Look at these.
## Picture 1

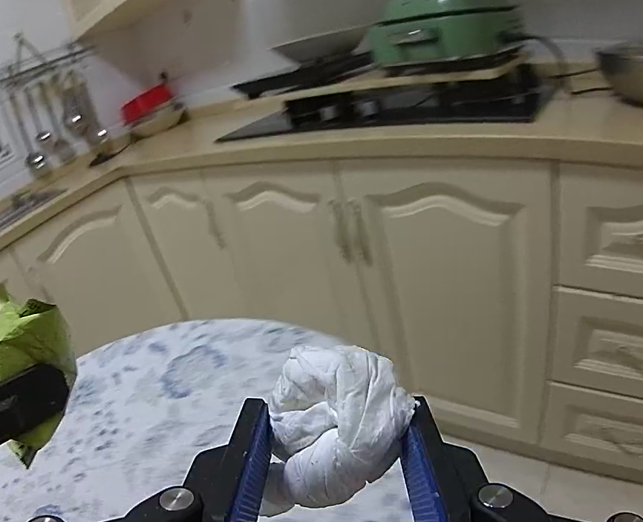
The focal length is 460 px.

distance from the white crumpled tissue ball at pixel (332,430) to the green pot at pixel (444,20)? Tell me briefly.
Just about 77.0 centimeters.
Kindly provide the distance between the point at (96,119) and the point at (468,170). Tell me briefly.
They're about 171.4 centimeters apart.
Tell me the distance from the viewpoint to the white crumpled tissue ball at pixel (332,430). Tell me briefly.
12.1 centimeters.
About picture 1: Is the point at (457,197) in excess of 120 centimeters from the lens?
nope
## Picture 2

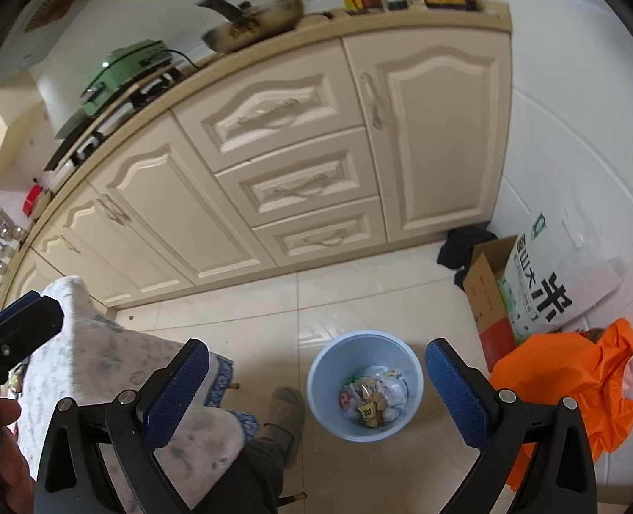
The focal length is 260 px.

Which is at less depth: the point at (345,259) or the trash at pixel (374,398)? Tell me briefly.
Looks like the trash at pixel (374,398).
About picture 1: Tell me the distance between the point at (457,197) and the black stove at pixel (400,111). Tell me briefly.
26.7 centimeters
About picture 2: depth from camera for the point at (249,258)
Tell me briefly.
It's about 96.4 centimeters away.
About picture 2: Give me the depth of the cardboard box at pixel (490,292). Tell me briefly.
It's about 60.8 centimeters away.
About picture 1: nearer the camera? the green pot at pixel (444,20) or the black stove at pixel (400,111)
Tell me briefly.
The green pot, it seems.
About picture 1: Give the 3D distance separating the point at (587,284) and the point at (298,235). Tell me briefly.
Straight line: 62.4 centimeters.
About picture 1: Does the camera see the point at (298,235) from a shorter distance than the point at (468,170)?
nope
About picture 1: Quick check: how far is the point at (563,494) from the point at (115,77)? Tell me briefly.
About 229.4 centimeters.
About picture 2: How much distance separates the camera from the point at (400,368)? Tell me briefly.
Approximately 66.4 centimeters.
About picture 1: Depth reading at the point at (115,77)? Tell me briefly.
The point at (115,77) sits about 185.0 centimeters away.
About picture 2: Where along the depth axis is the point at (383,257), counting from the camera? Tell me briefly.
It's 100.6 centimeters away.
